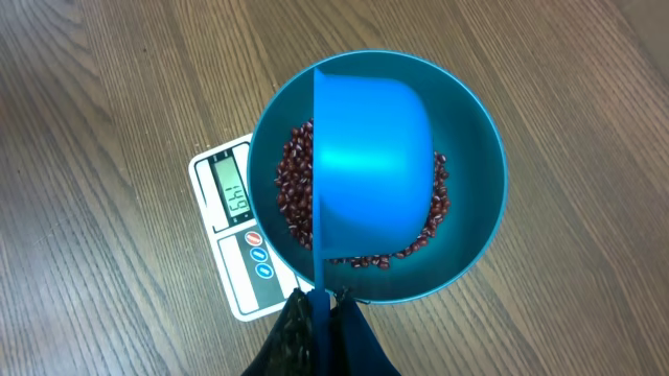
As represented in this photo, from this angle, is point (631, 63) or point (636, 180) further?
point (631, 63)

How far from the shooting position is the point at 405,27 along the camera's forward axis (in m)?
0.35

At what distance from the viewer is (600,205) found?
12.63 inches

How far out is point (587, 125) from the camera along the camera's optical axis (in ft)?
1.10

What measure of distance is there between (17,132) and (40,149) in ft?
0.10

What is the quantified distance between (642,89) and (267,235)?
1.331 ft

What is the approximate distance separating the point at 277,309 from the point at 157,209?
14.6 centimetres

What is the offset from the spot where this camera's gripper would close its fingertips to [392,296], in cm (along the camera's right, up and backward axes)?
(3.7, -3.2, -11.2)

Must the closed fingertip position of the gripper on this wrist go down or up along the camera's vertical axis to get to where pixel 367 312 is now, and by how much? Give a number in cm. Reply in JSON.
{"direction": "down", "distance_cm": 7.7}

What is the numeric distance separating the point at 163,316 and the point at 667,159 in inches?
19.66

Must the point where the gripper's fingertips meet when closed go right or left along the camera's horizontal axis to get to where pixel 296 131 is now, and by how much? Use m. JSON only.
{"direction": "left", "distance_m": 0.027}

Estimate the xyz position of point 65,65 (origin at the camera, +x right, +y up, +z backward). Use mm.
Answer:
(-270, 123, -340)

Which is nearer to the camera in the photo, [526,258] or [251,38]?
[526,258]

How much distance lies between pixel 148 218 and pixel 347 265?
191 mm

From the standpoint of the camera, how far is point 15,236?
307mm

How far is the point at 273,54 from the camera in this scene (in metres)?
0.35

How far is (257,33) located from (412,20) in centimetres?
16.3

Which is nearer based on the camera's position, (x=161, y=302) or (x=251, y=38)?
(x=161, y=302)

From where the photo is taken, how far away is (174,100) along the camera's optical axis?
0.33 meters

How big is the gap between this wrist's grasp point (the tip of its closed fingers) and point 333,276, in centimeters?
15.1

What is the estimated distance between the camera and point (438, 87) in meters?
0.24

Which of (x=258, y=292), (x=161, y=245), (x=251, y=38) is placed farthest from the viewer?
(x=251, y=38)

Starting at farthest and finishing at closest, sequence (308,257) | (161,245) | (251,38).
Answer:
(251,38)
(161,245)
(308,257)

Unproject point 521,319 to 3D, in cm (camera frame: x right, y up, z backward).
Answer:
(16.9, -11.8, -29.9)

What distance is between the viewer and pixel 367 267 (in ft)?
0.84

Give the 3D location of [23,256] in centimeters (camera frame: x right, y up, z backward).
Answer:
(-27.8, -6.3, -30.3)

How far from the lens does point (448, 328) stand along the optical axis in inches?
11.68
